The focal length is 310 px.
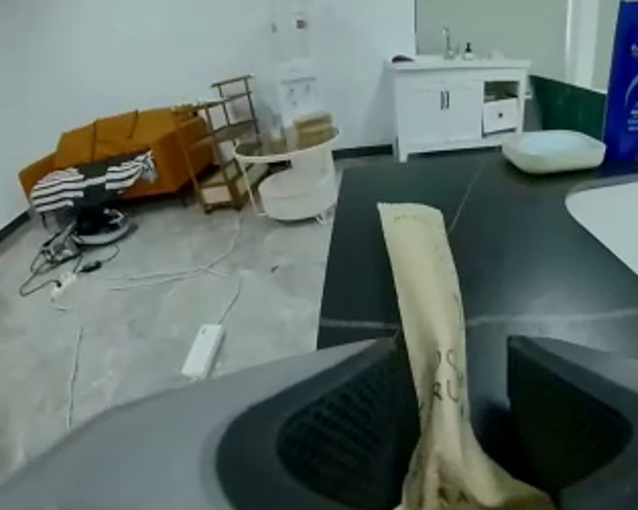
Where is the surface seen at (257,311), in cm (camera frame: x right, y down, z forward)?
(-27.5, 24.9, 145.6)

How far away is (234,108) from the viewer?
8.560 ft

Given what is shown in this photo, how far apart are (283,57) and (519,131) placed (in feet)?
6.38

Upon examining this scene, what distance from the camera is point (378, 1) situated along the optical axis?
1904 millimetres

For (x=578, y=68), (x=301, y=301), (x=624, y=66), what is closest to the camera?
(x=624, y=66)

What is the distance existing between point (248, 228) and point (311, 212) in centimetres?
42.4

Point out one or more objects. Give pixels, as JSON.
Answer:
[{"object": "packet", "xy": [425, 326]}]

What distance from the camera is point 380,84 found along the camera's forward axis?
7.506 feet

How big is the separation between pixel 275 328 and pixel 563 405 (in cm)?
135.0

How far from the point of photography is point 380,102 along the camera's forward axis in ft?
7.80

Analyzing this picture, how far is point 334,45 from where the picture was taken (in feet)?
7.10

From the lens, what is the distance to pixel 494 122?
1948 millimetres

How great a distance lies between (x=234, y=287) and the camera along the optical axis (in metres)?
1.62

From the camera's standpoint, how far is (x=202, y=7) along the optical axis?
2.13 metres

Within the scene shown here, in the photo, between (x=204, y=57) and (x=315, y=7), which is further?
(x=204, y=57)

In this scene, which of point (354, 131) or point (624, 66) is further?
point (354, 131)

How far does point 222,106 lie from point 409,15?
5.716 feet

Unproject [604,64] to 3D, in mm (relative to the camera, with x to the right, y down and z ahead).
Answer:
(2672, -1875, 1714)
